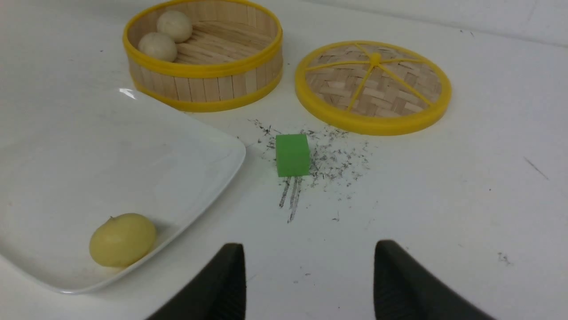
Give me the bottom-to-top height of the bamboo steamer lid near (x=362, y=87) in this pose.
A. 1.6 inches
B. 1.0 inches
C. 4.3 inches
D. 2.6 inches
A. 1.6 inches
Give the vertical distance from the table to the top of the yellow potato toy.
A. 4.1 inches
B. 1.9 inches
B. 1.9 inches
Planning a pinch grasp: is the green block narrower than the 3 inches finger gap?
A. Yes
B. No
A. Yes
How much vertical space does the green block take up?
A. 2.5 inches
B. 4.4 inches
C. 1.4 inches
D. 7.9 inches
C. 1.4 inches
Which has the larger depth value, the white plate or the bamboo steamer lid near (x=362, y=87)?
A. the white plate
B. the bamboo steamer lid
B. the bamboo steamer lid
